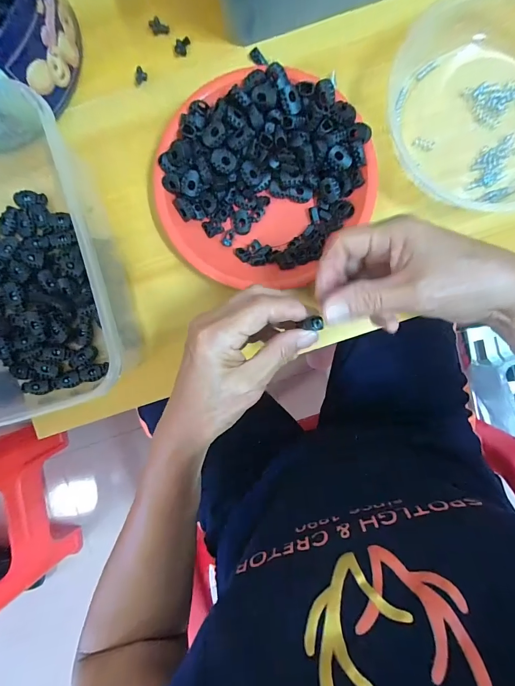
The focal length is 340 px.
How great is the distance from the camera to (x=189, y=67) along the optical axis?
33.0 cm

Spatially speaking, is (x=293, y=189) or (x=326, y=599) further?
(x=293, y=189)

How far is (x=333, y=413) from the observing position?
513mm

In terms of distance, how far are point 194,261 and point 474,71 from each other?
0.318 metres

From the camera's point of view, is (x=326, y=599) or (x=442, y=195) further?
(x=442, y=195)

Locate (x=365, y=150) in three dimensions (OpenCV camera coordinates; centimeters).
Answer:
(9.7, -17.3, 30.4)

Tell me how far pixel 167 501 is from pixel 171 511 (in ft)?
0.041

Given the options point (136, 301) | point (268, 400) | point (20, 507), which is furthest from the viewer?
point (20, 507)

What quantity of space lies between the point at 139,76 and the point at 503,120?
1.147ft

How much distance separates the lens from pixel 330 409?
0.517 meters

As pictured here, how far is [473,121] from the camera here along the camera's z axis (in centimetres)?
32.4

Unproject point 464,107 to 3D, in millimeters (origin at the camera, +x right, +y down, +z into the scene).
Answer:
(198, -225, 324)

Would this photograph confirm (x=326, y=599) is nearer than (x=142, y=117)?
Yes

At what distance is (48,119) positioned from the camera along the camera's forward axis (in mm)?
250

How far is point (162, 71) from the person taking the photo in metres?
0.330

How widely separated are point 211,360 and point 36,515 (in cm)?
80.1

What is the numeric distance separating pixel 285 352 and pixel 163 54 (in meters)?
0.321

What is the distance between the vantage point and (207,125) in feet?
0.971

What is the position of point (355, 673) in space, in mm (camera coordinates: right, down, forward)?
(45, 152, 155)

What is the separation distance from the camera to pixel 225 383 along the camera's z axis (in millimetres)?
230

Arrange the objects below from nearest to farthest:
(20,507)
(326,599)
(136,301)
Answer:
1. (326,599)
2. (136,301)
3. (20,507)

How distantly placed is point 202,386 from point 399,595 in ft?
0.527

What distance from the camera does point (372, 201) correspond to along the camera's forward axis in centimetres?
30.6
